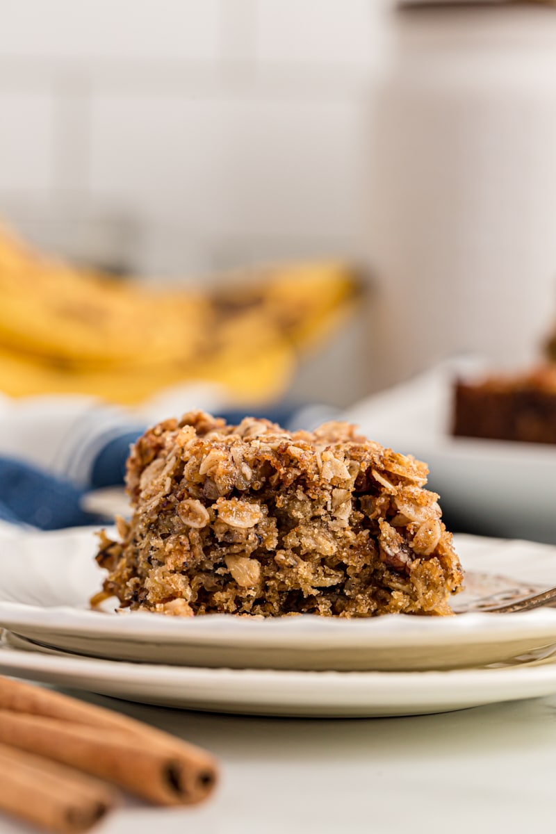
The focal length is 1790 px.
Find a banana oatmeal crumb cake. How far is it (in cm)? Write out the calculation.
Pixel: (278, 525)
Endpoints: (103, 532), (450, 537)
Span in pixels = sqrt((450 - 103)^2 + (537 - 532)^2) = 347 px
Actual span: about 7.5 cm
Depth = focal length * actual span / span in pixels = 1790 * 7.5 / 347 = 38.7 cm
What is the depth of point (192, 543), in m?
0.39
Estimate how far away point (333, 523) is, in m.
0.39
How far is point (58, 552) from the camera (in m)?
0.41
